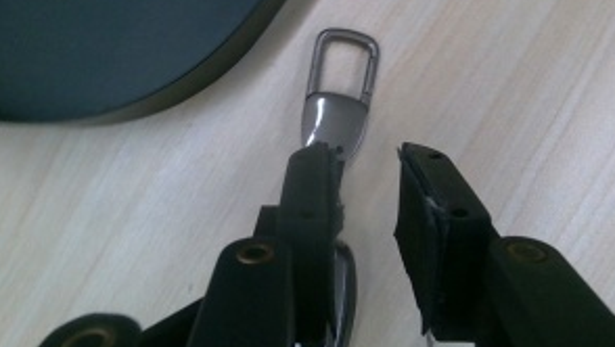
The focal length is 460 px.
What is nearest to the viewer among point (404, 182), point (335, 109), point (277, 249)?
point (277, 249)

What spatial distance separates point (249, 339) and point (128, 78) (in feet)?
0.38

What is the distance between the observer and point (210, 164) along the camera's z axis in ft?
0.49

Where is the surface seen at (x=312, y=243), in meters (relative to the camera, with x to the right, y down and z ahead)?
(0.001, 0.012, 0.076)

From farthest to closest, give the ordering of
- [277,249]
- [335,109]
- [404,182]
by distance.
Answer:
1. [335,109]
2. [404,182]
3. [277,249]

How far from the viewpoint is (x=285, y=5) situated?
0.483ft

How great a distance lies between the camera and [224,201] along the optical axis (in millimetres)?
151

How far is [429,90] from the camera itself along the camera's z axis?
151 mm

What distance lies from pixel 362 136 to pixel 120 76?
0.08 m

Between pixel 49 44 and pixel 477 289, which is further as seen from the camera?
pixel 49 44

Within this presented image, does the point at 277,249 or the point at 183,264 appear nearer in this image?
the point at 277,249

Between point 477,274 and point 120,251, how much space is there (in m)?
0.12

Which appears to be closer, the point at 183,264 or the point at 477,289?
the point at 477,289

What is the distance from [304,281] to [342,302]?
79 mm

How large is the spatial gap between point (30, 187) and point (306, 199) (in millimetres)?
110

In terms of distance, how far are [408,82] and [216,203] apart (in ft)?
0.25

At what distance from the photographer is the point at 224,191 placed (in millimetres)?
151

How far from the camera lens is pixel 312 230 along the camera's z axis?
77 mm

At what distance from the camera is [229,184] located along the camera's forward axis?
0.15 metres

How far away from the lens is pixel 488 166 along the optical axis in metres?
0.15

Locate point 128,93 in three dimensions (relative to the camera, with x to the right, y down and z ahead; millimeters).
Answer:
(-58, -26, 147)

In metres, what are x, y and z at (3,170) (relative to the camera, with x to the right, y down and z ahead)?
(-0.097, -0.001, 0.148)

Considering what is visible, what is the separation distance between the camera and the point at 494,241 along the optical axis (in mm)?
77
